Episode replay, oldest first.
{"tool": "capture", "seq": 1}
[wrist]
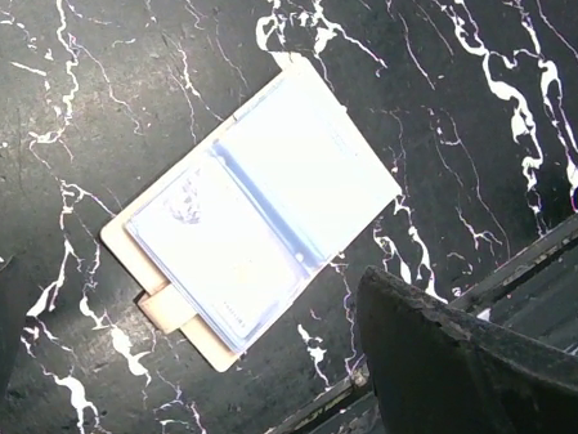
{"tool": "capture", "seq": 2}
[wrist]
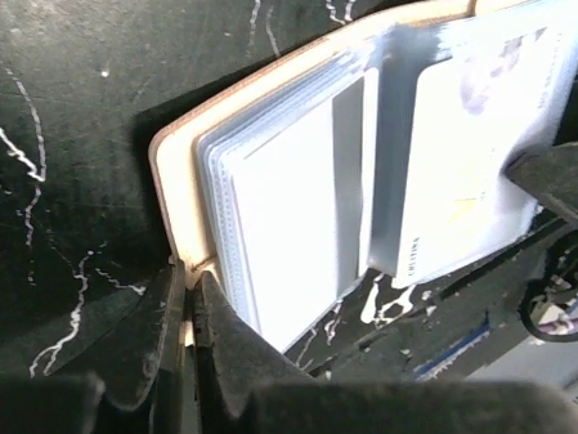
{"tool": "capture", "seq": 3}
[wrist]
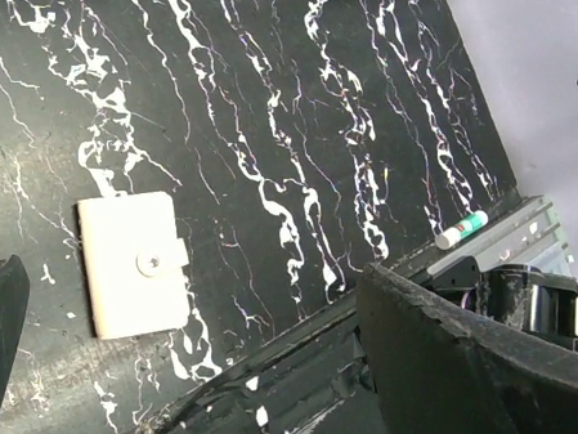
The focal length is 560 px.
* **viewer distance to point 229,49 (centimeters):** 51
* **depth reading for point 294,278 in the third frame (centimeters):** 52
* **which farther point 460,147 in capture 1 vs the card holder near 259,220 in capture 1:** point 460,147 in capture 1
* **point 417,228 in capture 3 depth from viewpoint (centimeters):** 64
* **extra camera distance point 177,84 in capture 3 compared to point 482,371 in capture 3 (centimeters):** 38
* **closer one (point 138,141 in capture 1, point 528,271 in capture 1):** point 138,141 in capture 1
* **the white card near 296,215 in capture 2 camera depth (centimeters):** 15
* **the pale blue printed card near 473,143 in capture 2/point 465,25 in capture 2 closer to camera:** point 465,25 in capture 2
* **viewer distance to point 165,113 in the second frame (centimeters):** 12
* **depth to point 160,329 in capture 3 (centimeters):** 41
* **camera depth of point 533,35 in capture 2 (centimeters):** 17
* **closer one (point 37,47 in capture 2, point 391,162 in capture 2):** point 37,47 in capture 2
